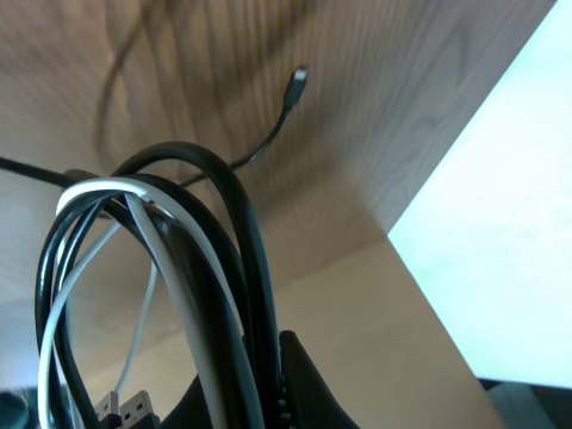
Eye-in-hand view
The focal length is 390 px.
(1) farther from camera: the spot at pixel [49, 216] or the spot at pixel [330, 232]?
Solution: the spot at pixel [330, 232]
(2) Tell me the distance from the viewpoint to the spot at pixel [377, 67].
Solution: 29.4 cm
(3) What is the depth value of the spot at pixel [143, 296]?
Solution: 52.2 cm
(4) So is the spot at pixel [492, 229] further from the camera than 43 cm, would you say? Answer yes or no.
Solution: yes
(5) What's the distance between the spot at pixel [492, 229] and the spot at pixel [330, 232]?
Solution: 24.9 cm
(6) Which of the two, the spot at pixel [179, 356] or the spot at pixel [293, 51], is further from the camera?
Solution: the spot at pixel [179, 356]
